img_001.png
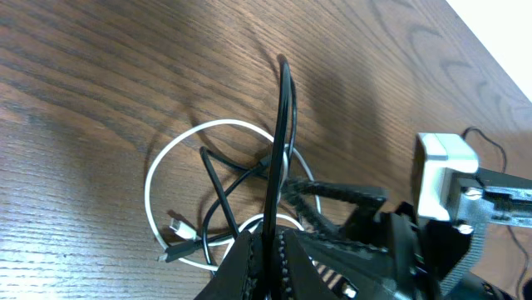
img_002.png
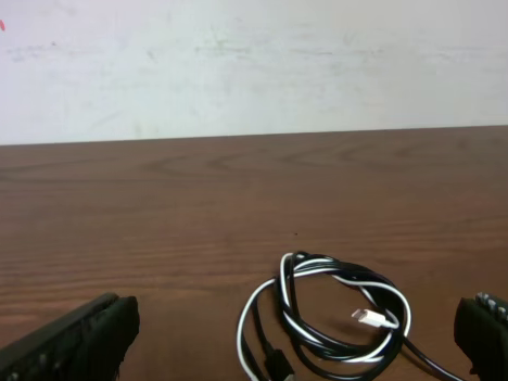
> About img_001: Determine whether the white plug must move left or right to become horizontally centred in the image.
Right.
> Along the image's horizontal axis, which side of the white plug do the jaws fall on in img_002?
Left.
